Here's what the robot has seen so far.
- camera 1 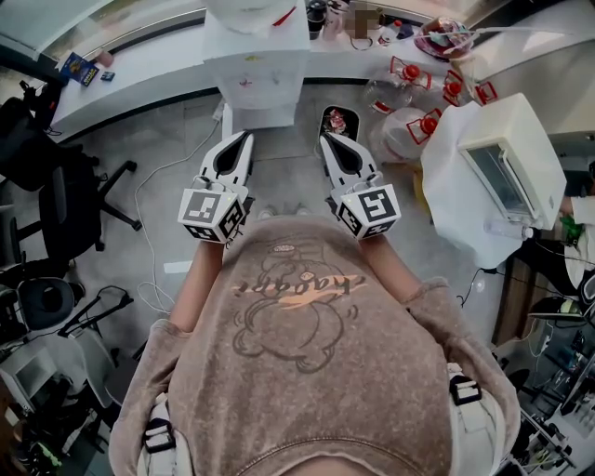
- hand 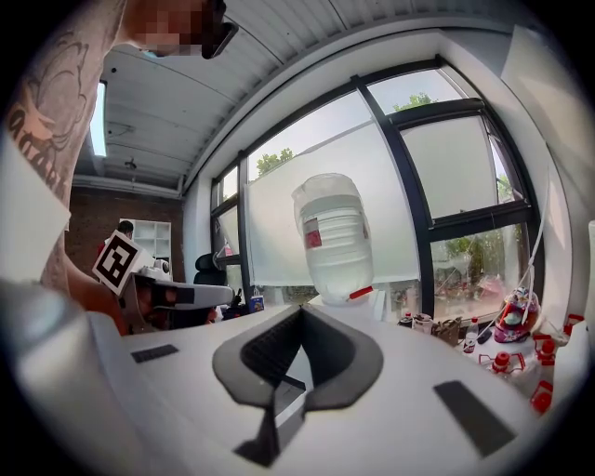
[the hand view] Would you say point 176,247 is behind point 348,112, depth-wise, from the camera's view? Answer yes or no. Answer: yes
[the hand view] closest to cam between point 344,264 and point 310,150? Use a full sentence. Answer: Comparing how far point 344,264 and point 310,150 are from the camera, the nearer is point 344,264.
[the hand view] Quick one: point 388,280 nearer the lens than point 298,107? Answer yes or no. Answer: yes
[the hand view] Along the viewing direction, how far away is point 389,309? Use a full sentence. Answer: Point 389,309 has a depth from the camera of 854 mm.
